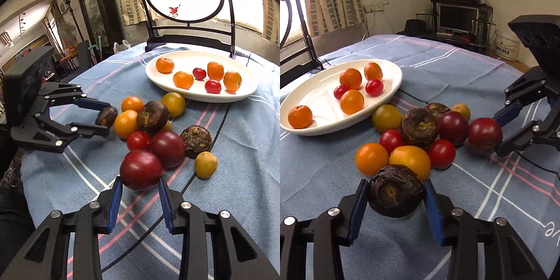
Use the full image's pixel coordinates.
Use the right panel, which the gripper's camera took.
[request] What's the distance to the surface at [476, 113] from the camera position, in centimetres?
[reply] It's 23.1 centimetres away.
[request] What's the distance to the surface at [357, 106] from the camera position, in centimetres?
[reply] Around 20.1 centimetres.
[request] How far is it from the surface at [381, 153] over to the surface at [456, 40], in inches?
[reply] Around 44.3 inches, point to point.
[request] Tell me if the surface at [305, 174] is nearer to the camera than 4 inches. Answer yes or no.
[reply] No
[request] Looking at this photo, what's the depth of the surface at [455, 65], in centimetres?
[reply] 37.2 centimetres from the camera.
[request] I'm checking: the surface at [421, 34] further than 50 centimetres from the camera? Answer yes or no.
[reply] Yes
